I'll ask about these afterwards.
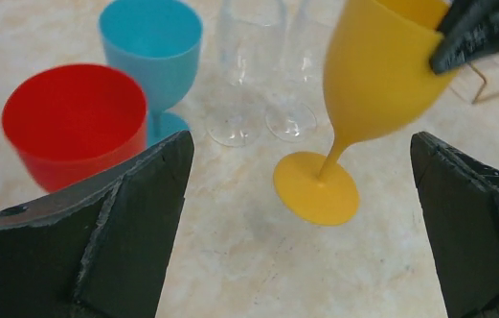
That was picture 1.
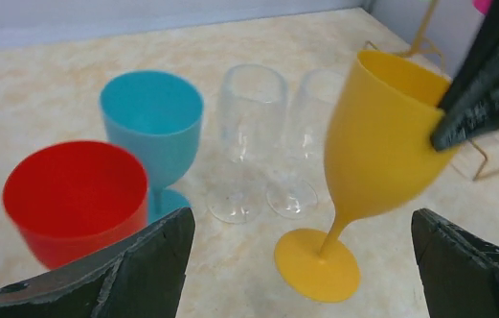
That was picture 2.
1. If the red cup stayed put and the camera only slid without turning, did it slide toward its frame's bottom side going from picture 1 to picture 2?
no
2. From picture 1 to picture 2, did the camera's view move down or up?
up
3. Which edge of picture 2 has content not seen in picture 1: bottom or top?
top
